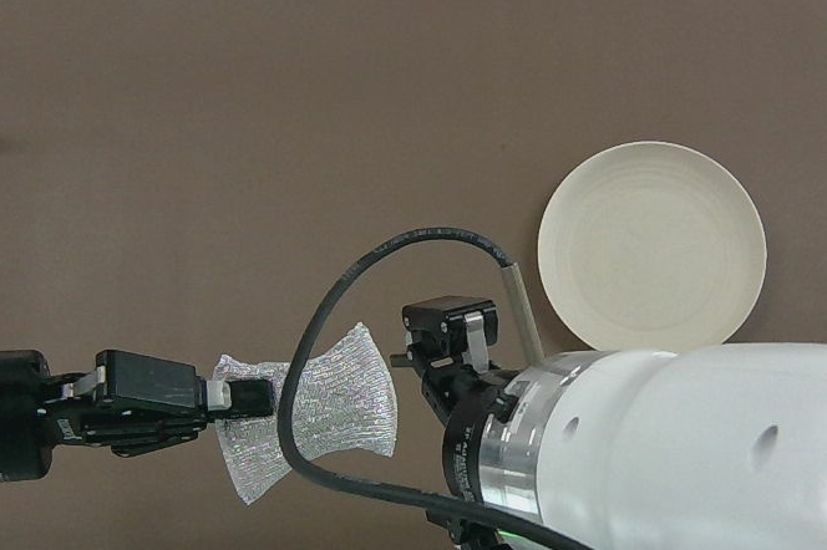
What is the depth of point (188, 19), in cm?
89.0
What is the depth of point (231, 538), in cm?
84.0
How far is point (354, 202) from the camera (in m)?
0.878
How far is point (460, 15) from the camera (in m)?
0.891
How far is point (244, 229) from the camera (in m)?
0.875
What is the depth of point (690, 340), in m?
0.846
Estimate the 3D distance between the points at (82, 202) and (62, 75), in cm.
13.3
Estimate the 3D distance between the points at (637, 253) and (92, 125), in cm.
56.5
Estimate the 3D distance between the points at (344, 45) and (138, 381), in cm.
53.4
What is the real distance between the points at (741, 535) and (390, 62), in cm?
77.7
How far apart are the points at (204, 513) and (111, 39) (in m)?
0.490
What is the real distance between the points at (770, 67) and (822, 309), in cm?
25.4
